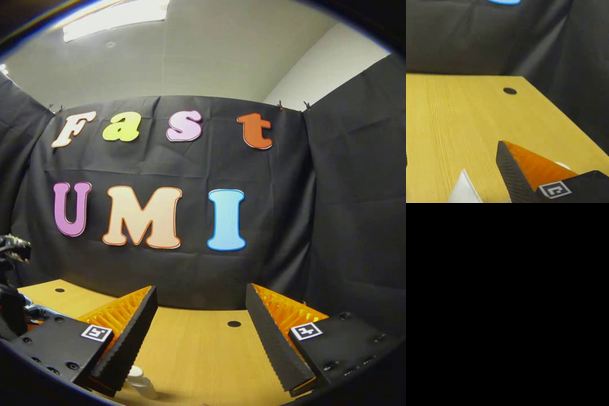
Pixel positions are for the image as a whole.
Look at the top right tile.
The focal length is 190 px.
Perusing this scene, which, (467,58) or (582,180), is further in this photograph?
(467,58)

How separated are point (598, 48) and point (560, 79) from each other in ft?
0.864

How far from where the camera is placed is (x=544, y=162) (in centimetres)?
12.1

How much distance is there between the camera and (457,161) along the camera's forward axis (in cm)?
34.5

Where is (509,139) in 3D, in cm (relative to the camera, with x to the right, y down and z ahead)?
(1.0, 10.7, 44.8)

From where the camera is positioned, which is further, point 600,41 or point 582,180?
point 600,41

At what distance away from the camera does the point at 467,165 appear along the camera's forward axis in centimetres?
34.3

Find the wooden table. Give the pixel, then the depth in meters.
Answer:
[430, 111], 0.454 meters

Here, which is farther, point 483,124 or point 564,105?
point 564,105

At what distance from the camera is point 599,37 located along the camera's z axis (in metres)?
0.758

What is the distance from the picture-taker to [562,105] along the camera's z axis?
0.942m

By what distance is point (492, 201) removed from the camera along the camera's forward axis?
0.937 feet

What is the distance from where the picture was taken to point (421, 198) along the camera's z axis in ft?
0.807

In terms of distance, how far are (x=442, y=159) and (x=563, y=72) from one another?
28.60 inches

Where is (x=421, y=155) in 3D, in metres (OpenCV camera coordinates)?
(-0.161, 0.131, 0.325)

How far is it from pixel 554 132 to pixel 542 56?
443 mm

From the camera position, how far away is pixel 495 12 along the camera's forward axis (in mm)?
602

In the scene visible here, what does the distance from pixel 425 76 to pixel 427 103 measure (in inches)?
7.30
